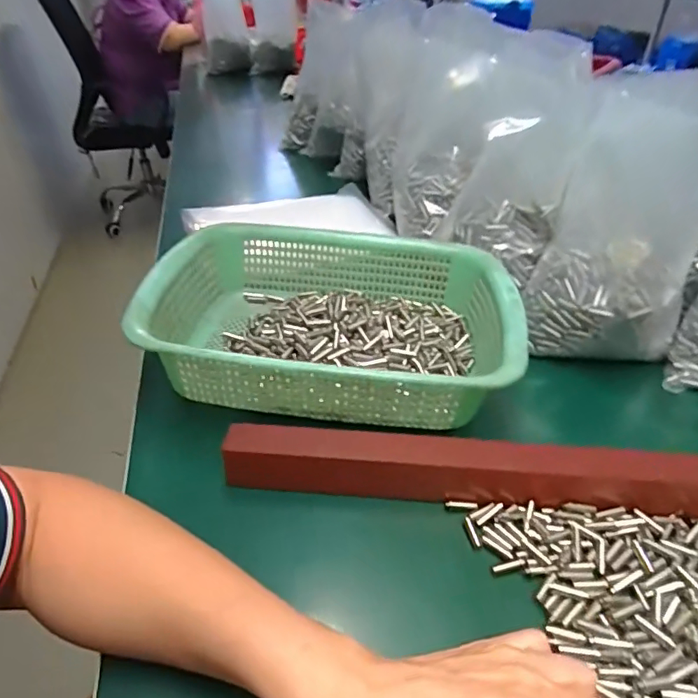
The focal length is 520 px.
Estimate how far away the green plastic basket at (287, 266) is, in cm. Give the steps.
Opposite edges: (124, 314), (529, 355)
Physical size ≈ 35.8 cm
Size in pixels = √((529 - 124)² + (355 - 314)²) = 407 px
Distance = focal length · physical size / size in pixels = 520 · 35.8 / 407 = 45.7 cm
